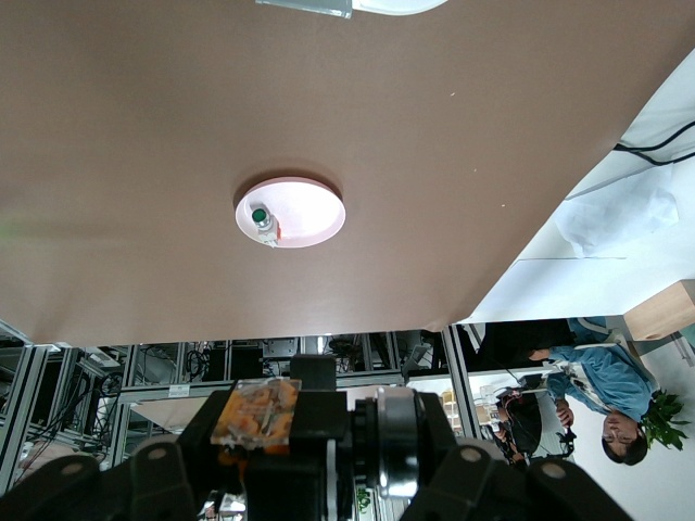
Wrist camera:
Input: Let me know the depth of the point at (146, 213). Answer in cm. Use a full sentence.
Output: In camera coordinates, the point at (146, 213) has a depth of 68.3 cm.
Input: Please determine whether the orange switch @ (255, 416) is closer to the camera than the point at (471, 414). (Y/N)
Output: Y
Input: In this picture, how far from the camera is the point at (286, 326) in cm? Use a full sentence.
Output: From where the picture was taken, the point at (286, 326) is about 115.0 cm away.
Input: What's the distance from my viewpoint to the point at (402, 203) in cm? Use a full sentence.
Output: The picture puts the point at (402, 203) at a depth of 72.9 cm.
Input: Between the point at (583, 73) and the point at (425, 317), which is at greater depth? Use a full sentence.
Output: Ranking the point at (583, 73) and the point at (425, 317) by depth, the farther comes out as the point at (425, 317).
